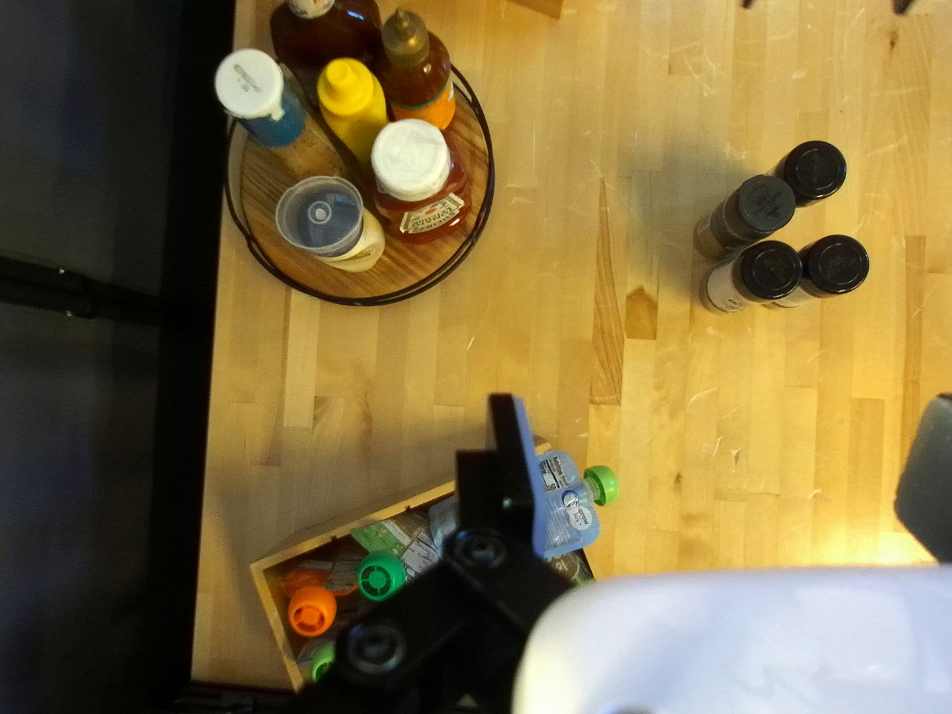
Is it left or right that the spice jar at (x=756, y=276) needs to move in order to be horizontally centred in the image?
left
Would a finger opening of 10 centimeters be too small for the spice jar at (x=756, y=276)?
nope
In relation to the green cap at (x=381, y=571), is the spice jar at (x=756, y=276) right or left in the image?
right
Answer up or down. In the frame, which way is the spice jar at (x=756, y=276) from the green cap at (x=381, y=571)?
up
